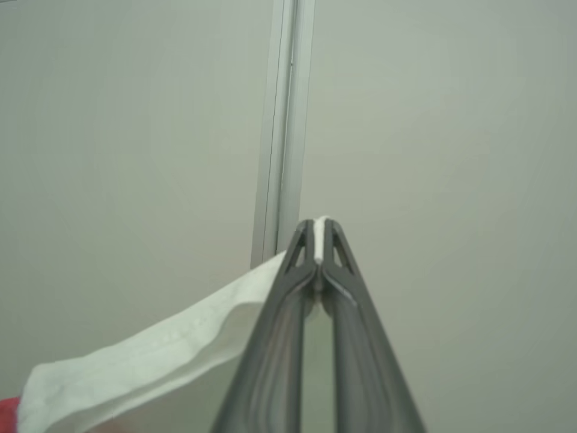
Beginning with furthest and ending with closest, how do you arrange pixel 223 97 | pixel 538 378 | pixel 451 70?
pixel 223 97 → pixel 451 70 → pixel 538 378

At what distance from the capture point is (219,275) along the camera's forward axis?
1.580 feet

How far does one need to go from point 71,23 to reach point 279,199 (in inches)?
22.31

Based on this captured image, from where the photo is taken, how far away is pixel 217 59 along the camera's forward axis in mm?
530

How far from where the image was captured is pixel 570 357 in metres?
0.341

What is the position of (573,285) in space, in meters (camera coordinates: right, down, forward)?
(0.385, 0.095, 0.348)

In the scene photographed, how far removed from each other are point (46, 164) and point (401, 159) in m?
0.635

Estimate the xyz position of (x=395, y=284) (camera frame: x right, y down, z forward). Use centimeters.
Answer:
(15.4, 9.7, 40.9)

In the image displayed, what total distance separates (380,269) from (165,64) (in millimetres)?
519

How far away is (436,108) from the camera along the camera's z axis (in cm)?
41.9

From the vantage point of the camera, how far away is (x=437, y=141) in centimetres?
41.4

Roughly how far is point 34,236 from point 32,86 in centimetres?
30.0

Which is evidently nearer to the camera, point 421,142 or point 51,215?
point 421,142

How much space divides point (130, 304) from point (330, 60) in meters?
0.516

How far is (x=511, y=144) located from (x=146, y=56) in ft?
2.093

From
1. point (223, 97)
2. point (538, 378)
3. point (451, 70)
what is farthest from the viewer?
point (223, 97)

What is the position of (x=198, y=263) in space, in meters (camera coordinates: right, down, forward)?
(-0.143, 0.075, 0.492)

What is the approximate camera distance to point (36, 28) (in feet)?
2.066

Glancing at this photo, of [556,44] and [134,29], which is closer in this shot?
[556,44]

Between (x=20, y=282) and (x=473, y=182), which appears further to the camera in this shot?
(x=20, y=282)

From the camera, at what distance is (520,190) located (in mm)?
376

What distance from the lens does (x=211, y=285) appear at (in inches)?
18.98

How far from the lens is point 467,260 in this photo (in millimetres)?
387
